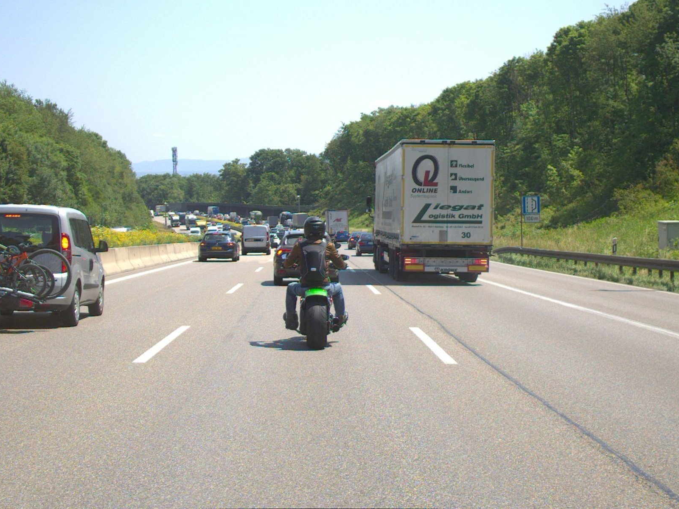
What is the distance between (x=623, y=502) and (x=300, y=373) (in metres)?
7.25

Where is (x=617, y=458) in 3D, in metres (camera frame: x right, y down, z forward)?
(1.85, 1.35, 9.74)

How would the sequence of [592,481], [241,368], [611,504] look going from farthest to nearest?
[241,368] → [592,481] → [611,504]

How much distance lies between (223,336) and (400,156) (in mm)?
27171

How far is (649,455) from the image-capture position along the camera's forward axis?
9874 mm

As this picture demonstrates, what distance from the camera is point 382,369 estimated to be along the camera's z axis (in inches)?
623

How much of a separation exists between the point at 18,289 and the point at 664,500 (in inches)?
548

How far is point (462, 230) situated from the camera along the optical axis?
3942 centimetres

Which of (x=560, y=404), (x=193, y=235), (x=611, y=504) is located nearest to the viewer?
(x=611, y=504)

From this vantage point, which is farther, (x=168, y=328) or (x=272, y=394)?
(x=168, y=328)

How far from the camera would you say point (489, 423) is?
1136 cm

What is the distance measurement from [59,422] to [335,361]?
5.64 m

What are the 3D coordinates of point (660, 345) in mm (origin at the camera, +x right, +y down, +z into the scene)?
(4267, 1192, 19379)

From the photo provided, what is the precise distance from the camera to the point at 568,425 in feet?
36.8

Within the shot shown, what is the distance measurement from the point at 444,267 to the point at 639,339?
19.4 m

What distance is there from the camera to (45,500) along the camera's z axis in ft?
26.3

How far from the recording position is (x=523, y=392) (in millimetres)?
13586

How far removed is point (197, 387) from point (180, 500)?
5.66 metres

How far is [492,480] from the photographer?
8777mm

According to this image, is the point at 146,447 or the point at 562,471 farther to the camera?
the point at 146,447

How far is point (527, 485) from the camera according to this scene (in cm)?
865

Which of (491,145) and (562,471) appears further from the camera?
(491,145)

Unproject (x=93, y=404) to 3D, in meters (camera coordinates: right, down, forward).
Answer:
(-2.10, 1.27, 12.36)
